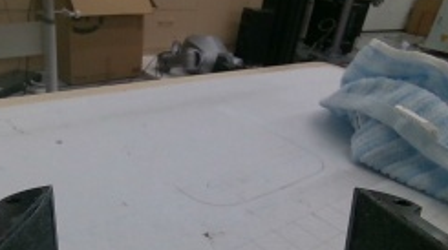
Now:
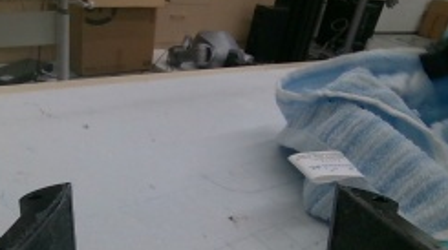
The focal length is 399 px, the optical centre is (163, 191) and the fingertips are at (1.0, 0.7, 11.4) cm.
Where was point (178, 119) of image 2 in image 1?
[157, 130]
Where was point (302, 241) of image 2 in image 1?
out of view
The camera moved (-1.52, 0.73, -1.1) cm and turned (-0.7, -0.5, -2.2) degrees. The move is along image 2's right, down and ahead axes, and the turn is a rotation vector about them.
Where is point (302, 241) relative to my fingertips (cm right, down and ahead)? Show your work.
Match in image 1: out of view, so can't triangulate
Depth by eye ≈ 23.7 cm
Right of the camera = (x - centre x) × depth / focal length = (302 - 163) × 23.7 / 399 = 8.3 cm
Down from the camera = (y - centre y) × depth / focal length = (241 - 191) × 23.7 / 399 = 3.0 cm
Offset = (right, down, depth) - fingertips = (8.3, 3.0, 23.7) - (1.0, 0.7, 11.4) = (7.3, 2.3, 12.3) cm
Between the fingers? no
